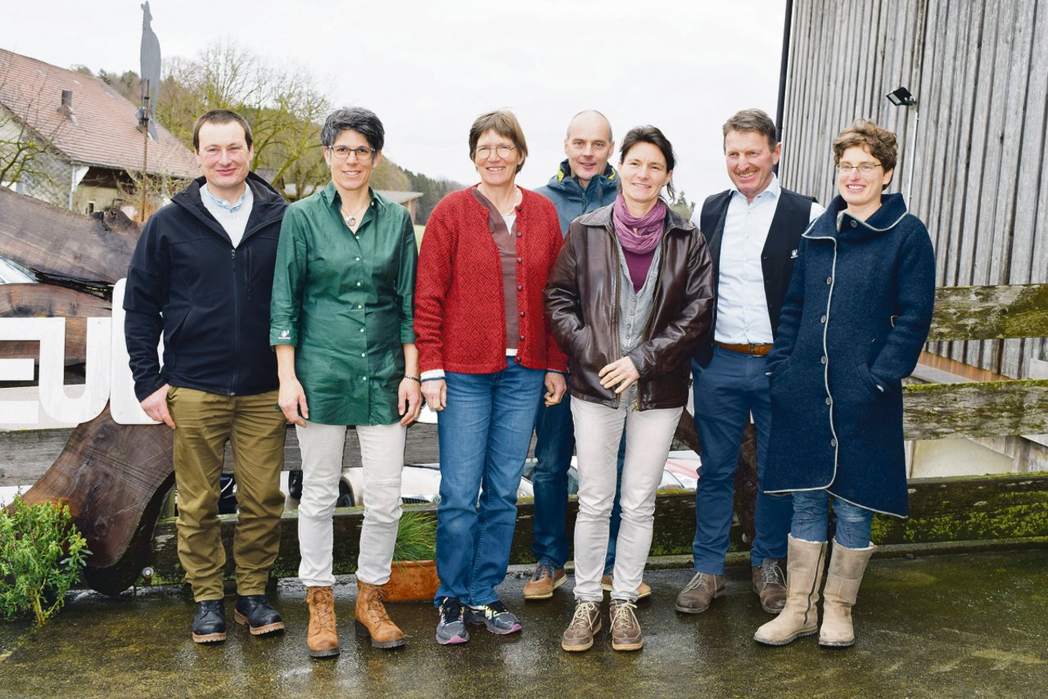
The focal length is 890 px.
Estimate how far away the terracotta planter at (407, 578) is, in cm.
387.5
